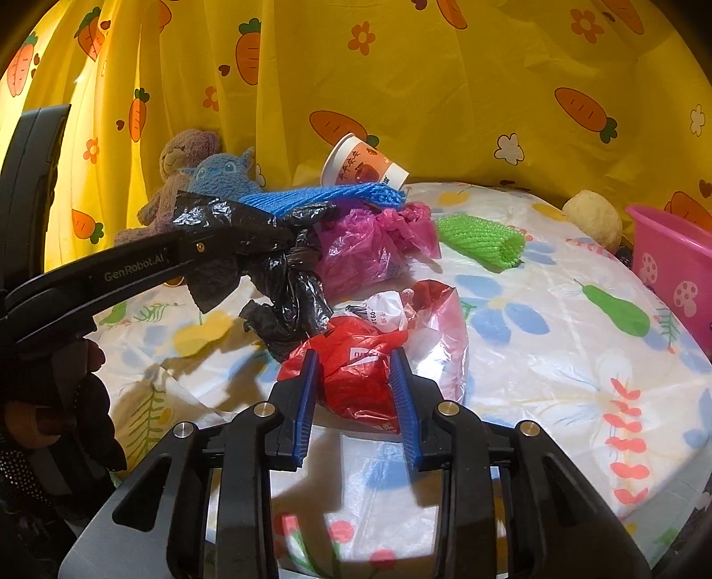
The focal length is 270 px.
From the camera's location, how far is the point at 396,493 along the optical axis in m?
0.10

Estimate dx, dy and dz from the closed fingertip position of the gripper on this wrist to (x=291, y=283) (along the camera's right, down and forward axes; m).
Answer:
(-0.042, -0.042, 0.051)

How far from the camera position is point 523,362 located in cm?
15.0

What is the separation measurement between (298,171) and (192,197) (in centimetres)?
42.1

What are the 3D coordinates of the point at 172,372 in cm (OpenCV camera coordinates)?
(-14.9, 6.6, 18.3)

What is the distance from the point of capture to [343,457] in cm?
11.8

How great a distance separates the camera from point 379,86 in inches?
17.07

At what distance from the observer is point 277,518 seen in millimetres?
91

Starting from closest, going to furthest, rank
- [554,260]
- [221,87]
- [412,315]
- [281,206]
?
[412,315], [281,206], [554,260], [221,87]

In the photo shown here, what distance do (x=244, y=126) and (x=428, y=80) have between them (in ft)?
1.37

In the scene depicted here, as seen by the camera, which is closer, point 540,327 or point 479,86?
point 540,327

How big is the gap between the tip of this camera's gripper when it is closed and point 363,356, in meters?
0.02

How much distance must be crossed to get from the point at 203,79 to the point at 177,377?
0.77m

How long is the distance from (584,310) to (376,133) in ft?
1.68

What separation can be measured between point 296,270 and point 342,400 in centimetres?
9.9

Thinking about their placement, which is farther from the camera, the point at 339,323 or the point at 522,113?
the point at 522,113

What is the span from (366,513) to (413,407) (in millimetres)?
65

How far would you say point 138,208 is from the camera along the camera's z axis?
61.3cm

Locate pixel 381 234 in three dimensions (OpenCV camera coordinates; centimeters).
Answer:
(2.3, -4.7, 22.2)

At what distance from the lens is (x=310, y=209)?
0.20 m

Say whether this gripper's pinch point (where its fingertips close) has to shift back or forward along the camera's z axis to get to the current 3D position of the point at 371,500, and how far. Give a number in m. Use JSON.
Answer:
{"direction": "back", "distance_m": 0.033}

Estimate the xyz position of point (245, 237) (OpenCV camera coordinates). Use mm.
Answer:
(-67, -33, 158)

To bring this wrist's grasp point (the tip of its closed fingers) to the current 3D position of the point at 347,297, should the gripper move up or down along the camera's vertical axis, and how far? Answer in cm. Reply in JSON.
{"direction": "up", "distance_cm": 3.1}

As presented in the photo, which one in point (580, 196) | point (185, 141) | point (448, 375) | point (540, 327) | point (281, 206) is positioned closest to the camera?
point (448, 375)

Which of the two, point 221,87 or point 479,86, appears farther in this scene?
point 221,87

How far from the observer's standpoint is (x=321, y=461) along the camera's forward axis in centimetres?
11.7

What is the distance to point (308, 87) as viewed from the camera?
469 millimetres
